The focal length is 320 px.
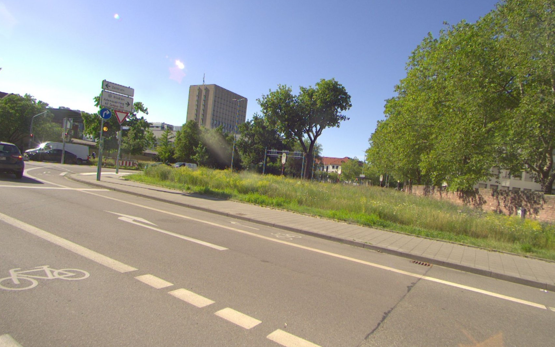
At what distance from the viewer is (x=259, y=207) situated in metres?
14.2

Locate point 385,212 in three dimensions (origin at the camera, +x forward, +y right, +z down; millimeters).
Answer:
(13156, 4489, 1558)

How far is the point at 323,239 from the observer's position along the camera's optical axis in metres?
9.42

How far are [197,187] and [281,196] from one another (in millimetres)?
5232

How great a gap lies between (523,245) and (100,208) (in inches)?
538

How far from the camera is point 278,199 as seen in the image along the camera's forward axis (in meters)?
14.4

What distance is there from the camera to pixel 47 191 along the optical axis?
12.5m

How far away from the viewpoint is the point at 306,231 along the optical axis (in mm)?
9761

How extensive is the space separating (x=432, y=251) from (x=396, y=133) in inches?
1210

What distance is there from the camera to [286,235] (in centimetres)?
925

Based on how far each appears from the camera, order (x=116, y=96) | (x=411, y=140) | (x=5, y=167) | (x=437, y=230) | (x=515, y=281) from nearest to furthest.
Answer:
1. (x=515, y=281)
2. (x=437, y=230)
3. (x=5, y=167)
4. (x=116, y=96)
5. (x=411, y=140)

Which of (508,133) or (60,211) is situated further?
(508,133)

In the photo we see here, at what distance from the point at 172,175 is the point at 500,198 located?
87.1 feet

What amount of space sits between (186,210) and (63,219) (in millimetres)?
4699

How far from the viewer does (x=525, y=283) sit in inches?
268

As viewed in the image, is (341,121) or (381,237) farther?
(341,121)

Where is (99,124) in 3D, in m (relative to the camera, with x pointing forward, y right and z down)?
(57.64, -30.88, -8.17)

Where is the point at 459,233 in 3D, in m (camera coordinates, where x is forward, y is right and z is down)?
(11.69, 6.74, 2.14)

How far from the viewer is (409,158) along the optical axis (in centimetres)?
4538

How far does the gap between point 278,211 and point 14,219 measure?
8622mm

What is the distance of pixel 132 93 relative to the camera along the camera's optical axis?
1869cm

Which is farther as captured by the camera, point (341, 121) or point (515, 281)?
point (341, 121)

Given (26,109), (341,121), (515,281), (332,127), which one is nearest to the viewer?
(515,281)
